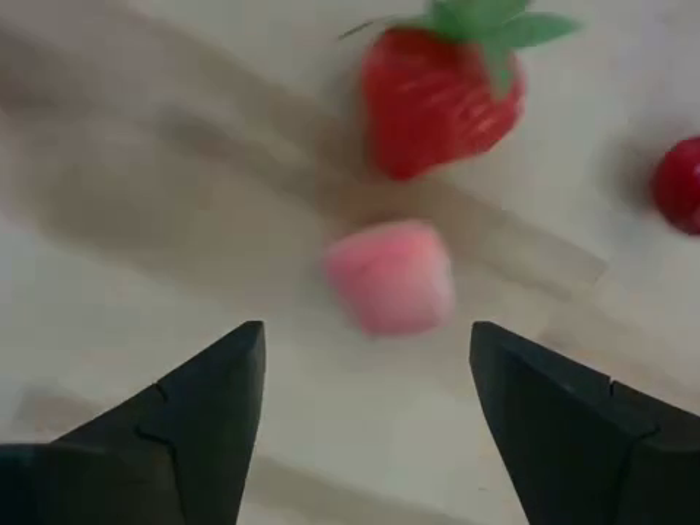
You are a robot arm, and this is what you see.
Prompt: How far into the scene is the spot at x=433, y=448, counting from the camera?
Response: I'd estimate 5.9 inches.

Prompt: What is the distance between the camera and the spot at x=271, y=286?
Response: Somewhere near 5.0 inches.

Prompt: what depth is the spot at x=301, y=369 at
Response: The spot at x=301, y=369 sits about 5.3 inches away.

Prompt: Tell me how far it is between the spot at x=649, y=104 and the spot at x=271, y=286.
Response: Close to 4.1 inches.

